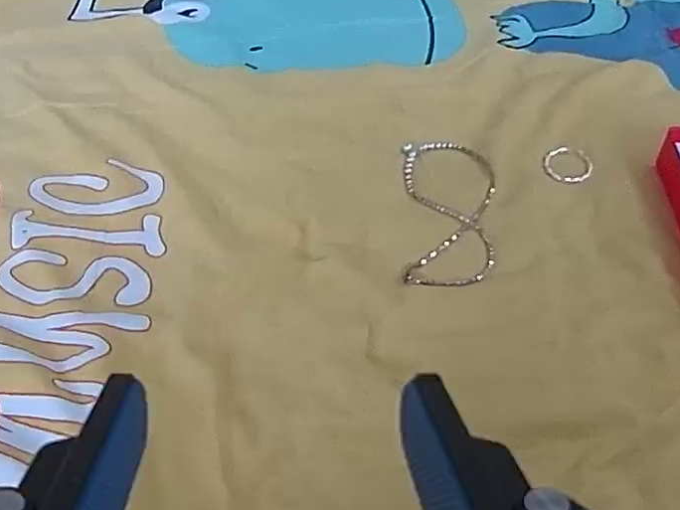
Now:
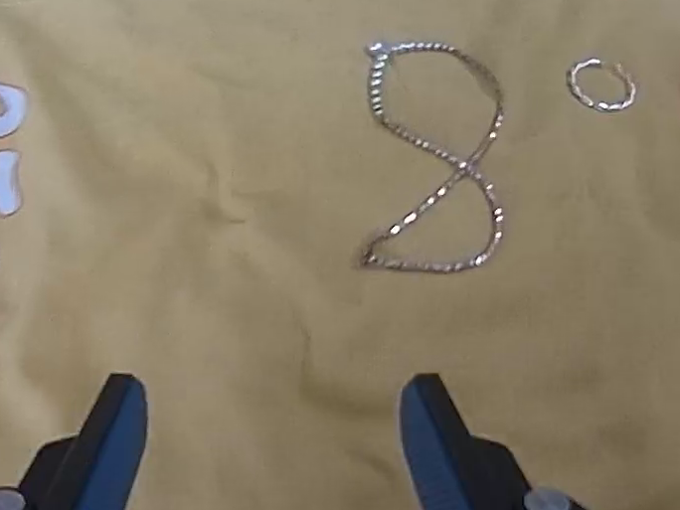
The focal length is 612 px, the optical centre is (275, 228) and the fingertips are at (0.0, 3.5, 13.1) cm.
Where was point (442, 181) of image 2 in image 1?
[454, 231]
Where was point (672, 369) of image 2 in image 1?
[613, 342]
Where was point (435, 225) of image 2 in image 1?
[449, 257]
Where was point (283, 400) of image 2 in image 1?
[357, 361]
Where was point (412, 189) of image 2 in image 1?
[434, 236]
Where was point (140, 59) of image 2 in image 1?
[245, 155]
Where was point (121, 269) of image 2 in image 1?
[246, 289]
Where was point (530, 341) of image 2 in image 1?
[513, 325]
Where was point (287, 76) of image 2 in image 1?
[348, 168]
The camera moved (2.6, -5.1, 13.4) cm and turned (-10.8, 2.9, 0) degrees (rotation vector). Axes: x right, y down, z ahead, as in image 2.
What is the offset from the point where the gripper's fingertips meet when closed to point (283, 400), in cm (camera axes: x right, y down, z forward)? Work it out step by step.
In image 1: (357, 361)
Lens distortion: small
Corrected for the turn = (357, 361) rotated by (10.8, -2.9, 0) degrees = (324, 243)
Disparity in y = 243 - 400 = -157 px
Pixels from centre = 243 - 228 = 15 px
Depth = (focal length · move down - pixels from centre · move ahead) / disparity = (612 · (-5.1) - 15 · 13.4) / (-157) = (-3121.2 - 201) / (-157) = -3322.2 / (-157) = 21.2 cm
Right of the camera ≈ 0.3 cm
Down from the camera ≈ 6.1 cm
From the fingertips = (right, down, depth) - fingertips = (0.3, 6.1, 21.2) - (0.0, 3.5, 13.1) = (0.3, 2.6, 8.1) cm
If I closed now, would that point be between the fingertips? no
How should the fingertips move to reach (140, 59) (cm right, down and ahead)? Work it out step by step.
In image 1: (245, 155)
Lens distortion: too large to triangulate
Depth ≈ 31.4 cm
Right of the camera ≈ -7.2 cm
Down from the camera ≈ -9.1 cm
From the fingertips = (right, down, depth) - fingertips = (-7.2, -9.1, 31.4) - (0.0, 3.5, 13.1) = (-7.2, -12.6, 18.3) cm
If I closed now, would that point be between the fingertips? no
